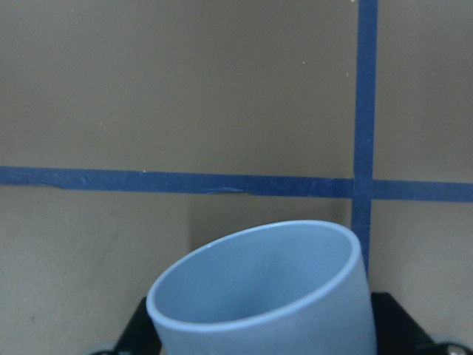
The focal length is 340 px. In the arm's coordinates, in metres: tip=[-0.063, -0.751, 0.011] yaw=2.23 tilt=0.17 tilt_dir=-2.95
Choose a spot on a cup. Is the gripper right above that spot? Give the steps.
Cup: pixel (275, 288)
Spot straight below the gripper: (263, 301)
Error right in the picture ≈ 0.005 m
Error up in the picture ≈ 0.006 m
Picture right, in the arm's axes = (cos(yaw), sin(yaw)) = (cos(2.23), sin(2.23)) = (-0.612, 0.790)
Picture up, in the arm's axes = (-sin(yaw), cos(yaw)) = (-0.790, -0.612)
Move = error right × picture right + error up × picture up = 0.005 × (-0.612, 0.790) + 0.006 × (-0.790, -0.612) = (-0.008, 0.000) m
Goal = tip + move = (-0.063, -0.751) + (-0.008, 0.000) = (-0.071, -0.751) m
Length of the move = √((-0.008)² + 0.000²) = 0.008 m
Lined up (within 0.02 m)? 0.008 < 0.02, so yes
